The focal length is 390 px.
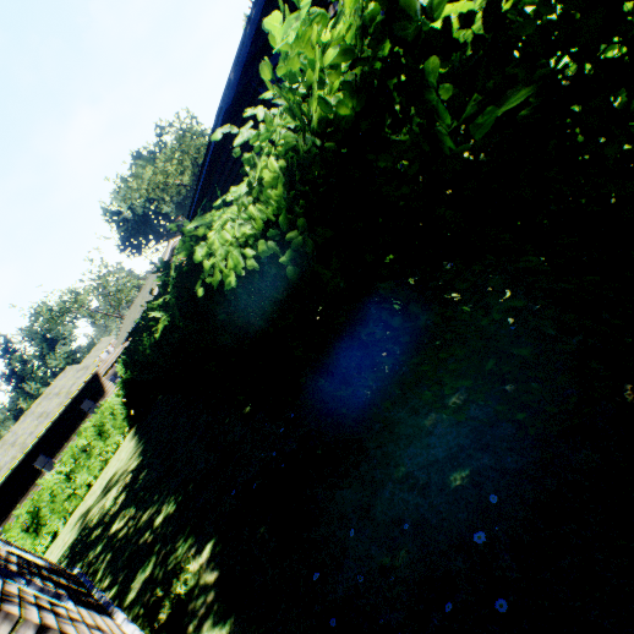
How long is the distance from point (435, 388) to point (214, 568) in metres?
5.03

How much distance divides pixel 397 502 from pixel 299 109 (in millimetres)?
3493

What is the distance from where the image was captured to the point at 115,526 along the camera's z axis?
11.9 metres

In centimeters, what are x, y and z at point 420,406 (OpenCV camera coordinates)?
(115, 100, 438)

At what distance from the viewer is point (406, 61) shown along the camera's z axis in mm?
1029

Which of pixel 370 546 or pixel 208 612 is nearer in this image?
pixel 370 546

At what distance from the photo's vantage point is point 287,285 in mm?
3186

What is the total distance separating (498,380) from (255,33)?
32.2 feet

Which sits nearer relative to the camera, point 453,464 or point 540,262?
point 540,262

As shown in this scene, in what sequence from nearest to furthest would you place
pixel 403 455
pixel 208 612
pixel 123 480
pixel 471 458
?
pixel 471 458 < pixel 403 455 < pixel 208 612 < pixel 123 480

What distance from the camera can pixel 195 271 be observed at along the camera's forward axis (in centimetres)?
354

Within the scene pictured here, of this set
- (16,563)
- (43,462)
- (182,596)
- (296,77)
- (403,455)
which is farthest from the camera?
(43,462)

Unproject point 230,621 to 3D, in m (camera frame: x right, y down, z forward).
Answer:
(-1.02, 3.60, 4.61)

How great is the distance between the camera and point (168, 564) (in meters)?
7.03

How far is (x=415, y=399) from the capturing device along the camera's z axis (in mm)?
4528

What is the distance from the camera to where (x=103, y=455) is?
2266 centimetres

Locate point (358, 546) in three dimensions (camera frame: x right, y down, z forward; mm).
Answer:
(395, 2224, 3807)

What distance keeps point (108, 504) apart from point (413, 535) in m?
15.6

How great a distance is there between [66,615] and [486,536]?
5.69 meters

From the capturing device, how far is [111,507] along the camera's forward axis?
46.5 feet

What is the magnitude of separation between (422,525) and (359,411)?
6.56 feet

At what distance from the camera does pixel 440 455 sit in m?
3.73

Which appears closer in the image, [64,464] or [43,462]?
[64,464]
